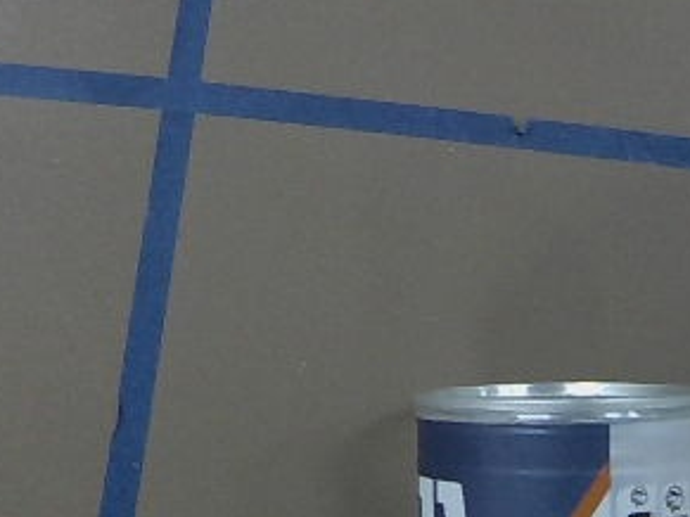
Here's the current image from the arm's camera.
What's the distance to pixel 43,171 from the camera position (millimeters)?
338 mm

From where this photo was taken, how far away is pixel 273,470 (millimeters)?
330 mm

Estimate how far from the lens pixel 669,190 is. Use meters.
0.332 m

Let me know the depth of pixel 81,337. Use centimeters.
33.4 cm

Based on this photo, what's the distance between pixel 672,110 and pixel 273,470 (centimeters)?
16.2 cm

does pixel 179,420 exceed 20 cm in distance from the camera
yes

